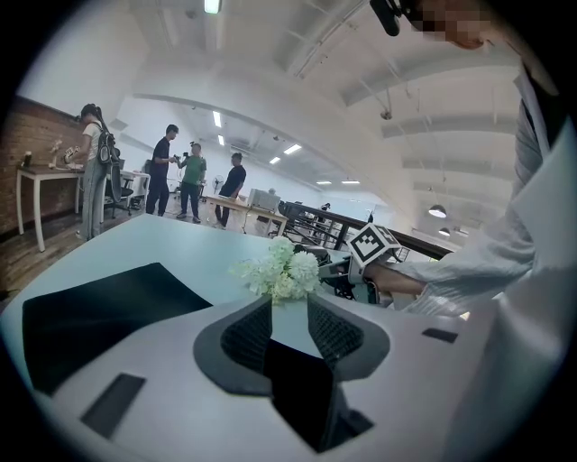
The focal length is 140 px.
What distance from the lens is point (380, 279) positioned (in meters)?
0.230

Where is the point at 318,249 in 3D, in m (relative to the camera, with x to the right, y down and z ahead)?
(0.095, 0.063, 0.422)

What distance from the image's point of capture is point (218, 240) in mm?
412

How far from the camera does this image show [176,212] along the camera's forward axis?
275.7 centimetres

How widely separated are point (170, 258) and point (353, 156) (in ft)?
11.410

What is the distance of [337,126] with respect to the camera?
7.691 feet

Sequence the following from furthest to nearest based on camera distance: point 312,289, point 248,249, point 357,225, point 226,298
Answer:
1. point 357,225
2. point 248,249
3. point 312,289
4. point 226,298

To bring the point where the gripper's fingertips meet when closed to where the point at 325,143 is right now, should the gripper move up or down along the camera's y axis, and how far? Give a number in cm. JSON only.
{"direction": "up", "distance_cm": 176.9}

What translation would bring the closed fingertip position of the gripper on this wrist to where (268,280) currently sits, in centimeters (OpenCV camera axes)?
(-4.5, 3.7, 12.3)

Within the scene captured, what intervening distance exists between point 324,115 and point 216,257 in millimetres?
3103

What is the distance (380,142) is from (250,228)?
4.311 metres

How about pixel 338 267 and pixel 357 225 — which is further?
pixel 357 225

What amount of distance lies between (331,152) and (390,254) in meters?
2.844

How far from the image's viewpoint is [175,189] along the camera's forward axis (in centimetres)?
425.6

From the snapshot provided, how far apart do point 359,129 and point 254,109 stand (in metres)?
2.353

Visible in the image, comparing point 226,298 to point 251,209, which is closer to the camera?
point 226,298

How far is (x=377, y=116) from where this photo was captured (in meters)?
2.283

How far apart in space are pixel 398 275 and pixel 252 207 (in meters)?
1.830

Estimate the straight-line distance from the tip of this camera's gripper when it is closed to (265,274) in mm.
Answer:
134

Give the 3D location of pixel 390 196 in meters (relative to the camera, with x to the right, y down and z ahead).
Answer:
(3.200, -1.051, 3.624)

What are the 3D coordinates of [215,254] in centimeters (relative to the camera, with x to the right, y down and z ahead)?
(-19.0, 6.3, 32.4)

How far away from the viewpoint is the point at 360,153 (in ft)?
9.011

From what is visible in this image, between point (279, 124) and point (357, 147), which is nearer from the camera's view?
point (279, 124)

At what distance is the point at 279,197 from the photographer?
199.1cm

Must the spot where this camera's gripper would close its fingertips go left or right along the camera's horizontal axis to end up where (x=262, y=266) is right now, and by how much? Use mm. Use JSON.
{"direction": "left", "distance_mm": 54}

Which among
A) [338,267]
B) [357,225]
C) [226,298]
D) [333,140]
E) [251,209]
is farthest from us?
[333,140]

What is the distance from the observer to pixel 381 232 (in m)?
0.236
